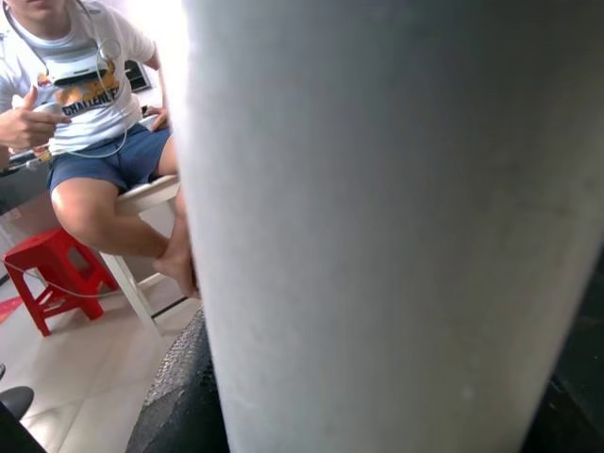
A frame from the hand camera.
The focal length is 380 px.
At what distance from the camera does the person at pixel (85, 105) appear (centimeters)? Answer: 104.9 cm.
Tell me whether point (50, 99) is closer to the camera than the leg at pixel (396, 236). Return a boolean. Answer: False
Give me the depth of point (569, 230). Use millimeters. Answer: 50 mm.
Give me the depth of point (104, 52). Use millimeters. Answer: 1024 mm.
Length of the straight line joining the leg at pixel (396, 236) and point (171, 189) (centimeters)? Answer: 114.8 cm.
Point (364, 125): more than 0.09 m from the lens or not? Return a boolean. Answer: False
